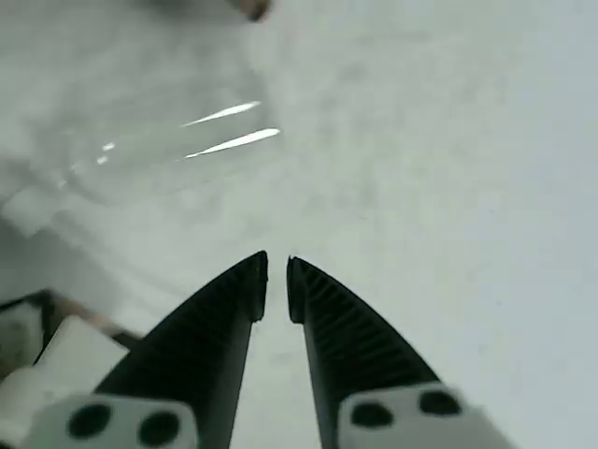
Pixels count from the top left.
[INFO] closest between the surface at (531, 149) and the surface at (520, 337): the surface at (531, 149)
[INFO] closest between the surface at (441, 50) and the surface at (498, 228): the surface at (441, 50)
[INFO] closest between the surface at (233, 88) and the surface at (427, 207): the surface at (233, 88)
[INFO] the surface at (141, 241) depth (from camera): 24 cm
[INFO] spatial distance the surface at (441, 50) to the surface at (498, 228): 11 cm
